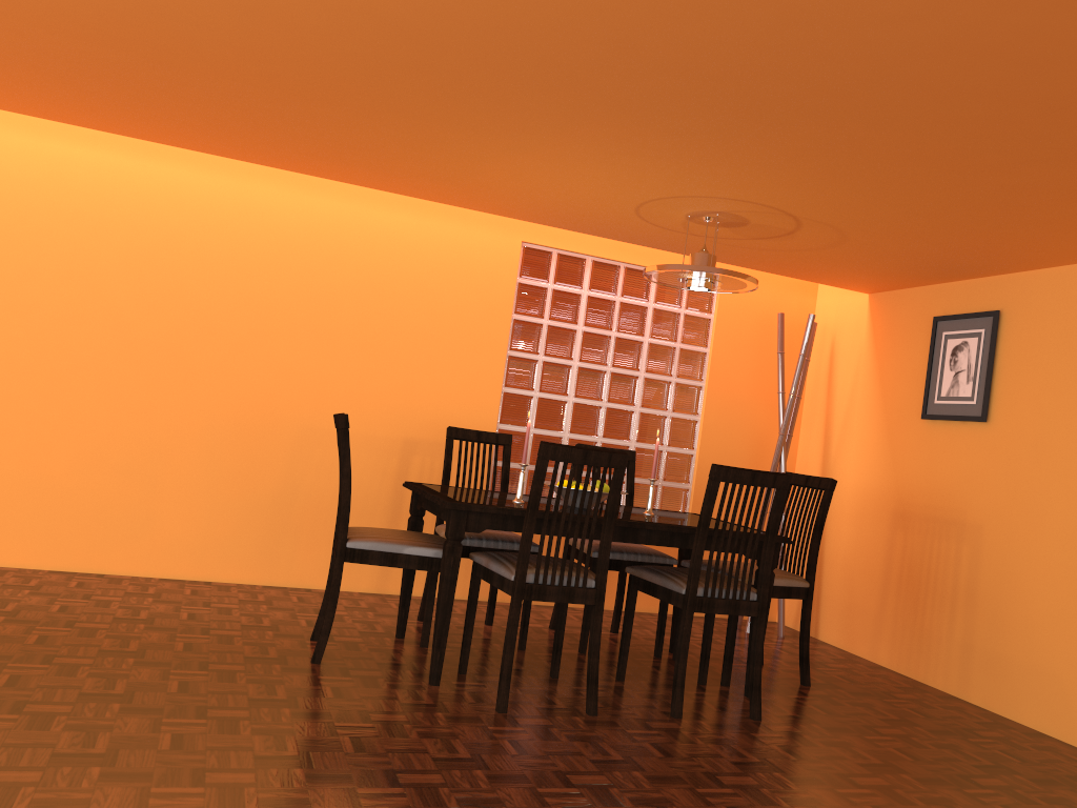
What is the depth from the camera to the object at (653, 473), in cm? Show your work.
Opposite edges: (660, 431), (648, 518)
True span across the line of sight ≈ 32.6 cm
Span in the image = sqrt((660 - 648)^2 + (518 - 431)^2) = 88 px
Focal length ≈ 930 px
Depth = focal length * true span / span in the image = 930 * 32.6 / 88 = 344.5 cm
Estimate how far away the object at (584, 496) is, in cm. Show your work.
Opposite edges: (550, 491), (608, 495)
True span across the line of sight ≈ 21.1 cm
Span in the image = sqrt((608 - 550)^2 + (495 - 491)^2) = 58 px
Depth = focal length * true span / span in the image = 930 * 21.1 / 58 = 338.3 cm
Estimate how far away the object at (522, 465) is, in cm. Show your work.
Opposite edges: (530, 411), (515, 502)
True span across the line of sight ≈ 32.0 cm
Span in the image = sqrt((530 - 515)^2 + (502 - 411)^2) = 92 px
Depth = focal length * true span / span in the image = 930 * 32.0 / 92 = 323.5 cm
